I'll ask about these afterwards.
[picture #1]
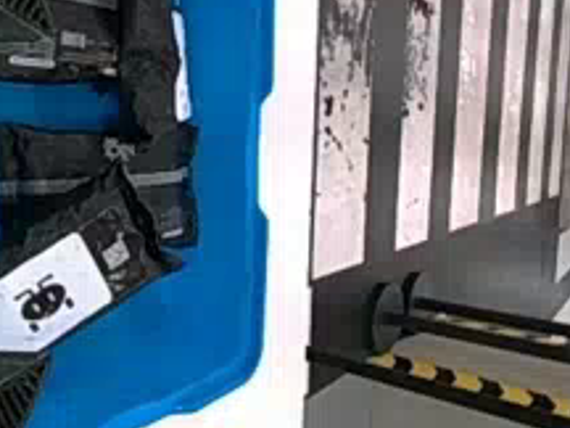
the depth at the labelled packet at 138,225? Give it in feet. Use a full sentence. The labelled packet at 138,225 sits 1.1 feet from the camera.
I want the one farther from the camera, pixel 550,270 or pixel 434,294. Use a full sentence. Of pixel 550,270 and pixel 434,294, the camera is farther from pixel 550,270.
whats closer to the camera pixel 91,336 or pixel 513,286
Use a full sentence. The nearer to the camera, of pixel 91,336 and pixel 513,286, is pixel 91,336.
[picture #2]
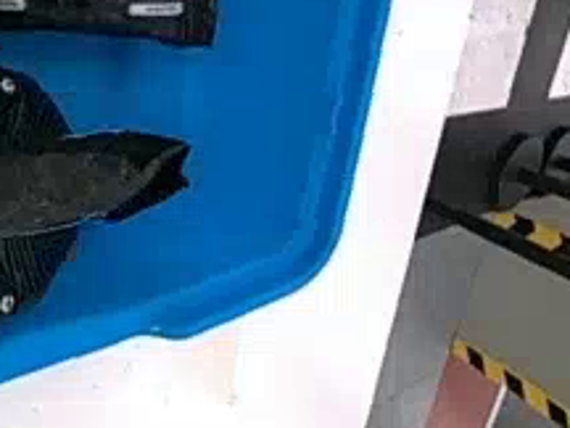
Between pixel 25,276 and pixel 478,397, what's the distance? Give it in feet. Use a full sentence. The actual distance between pixel 25,276 and pixel 478,397 is close to 11.4 feet.
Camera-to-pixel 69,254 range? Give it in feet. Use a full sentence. From the viewpoint of this photo, pixel 69,254 is 0.6 feet away.
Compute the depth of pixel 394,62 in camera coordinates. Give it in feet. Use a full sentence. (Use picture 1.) Looking through the camera, pixel 394,62 is about 8.2 feet away.
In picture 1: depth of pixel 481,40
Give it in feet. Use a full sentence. The estimated depth of pixel 481,40 from the camera is 11.4 feet.
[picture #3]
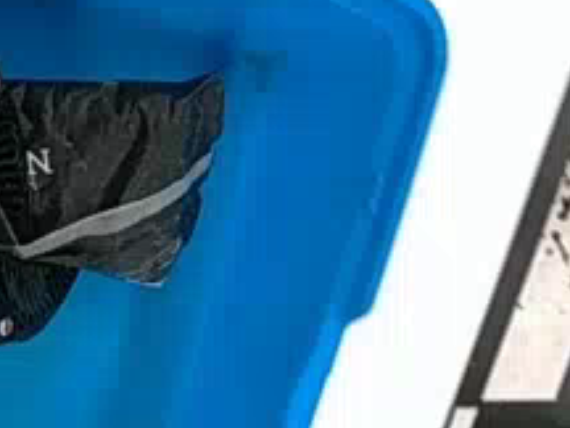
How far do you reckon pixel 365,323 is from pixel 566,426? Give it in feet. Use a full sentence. A straight line from pixel 365,323 to pixel 566,426 would be 7.0 feet long.
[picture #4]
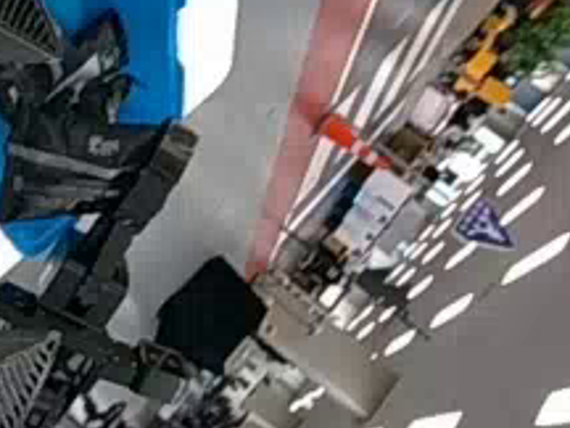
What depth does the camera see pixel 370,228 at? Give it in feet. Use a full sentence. The picture puts pixel 370,228 at a depth of 29.4 feet.
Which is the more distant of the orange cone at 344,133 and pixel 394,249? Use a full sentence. In terms of distance to the camera, between the orange cone at 344,133 and pixel 394,249 the larger belongs to pixel 394,249.
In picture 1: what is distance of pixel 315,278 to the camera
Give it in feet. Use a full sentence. Relative to the camera, pixel 315,278 sits at a depth of 7.0 feet.
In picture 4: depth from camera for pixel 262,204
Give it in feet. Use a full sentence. From the look of it, pixel 262,204 is 18.6 feet from the camera.
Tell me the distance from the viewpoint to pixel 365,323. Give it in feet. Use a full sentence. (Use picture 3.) In camera coordinates, pixel 365,323 has a depth of 1.1 feet.
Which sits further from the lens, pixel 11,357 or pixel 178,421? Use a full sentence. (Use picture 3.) Of pixel 178,421 and pixel 11,357, the one with the larger depth is pixel 178,421.
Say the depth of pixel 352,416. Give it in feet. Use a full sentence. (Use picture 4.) The camera sees pixel 352,416 at a depth of 23.9 feet.
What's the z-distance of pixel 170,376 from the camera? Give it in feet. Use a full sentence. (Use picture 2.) Measured from the camera, pixel 170,376 is 1.0 feet away.
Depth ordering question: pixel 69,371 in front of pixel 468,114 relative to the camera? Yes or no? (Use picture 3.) yes
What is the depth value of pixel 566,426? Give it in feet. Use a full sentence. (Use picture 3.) The distance from the camera to pixel 566,426 is 6.9 feet.
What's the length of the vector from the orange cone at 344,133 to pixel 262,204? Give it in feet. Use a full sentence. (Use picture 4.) Measured in 3D, the distance from the orange cone at 344,133 to pixel 262,204 is 3.6 feet.
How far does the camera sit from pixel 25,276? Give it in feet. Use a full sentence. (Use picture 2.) Pixel 25,276 lies at roughly 0.5 feet from the camera.
